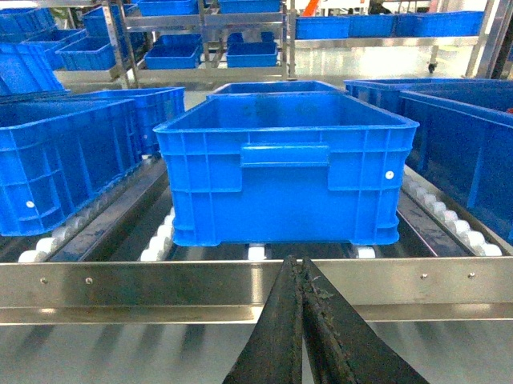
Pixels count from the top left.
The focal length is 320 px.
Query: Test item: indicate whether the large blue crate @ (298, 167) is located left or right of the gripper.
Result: right
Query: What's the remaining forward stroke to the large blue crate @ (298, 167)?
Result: approx. 28 centimetres
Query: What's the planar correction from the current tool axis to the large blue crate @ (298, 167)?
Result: 3 centimetres to the right / 9 centimetres down
